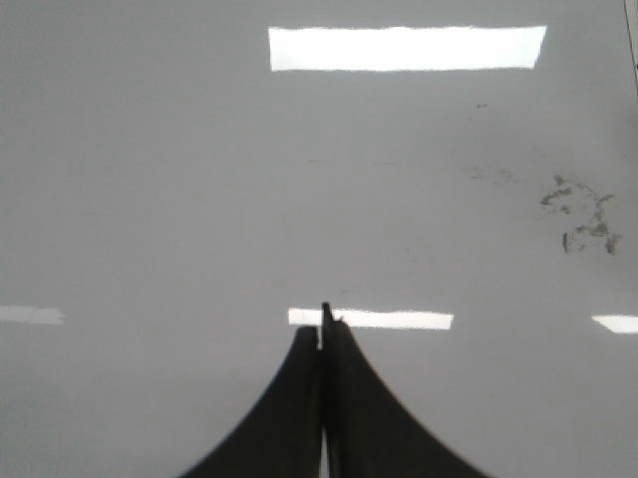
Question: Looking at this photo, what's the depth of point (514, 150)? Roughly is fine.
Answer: approximately 14 in

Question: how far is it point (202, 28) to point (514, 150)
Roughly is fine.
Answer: approximately 10 in

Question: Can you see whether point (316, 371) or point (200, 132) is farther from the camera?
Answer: point (200, 132)

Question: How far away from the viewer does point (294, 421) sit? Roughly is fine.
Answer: approximately 3 in

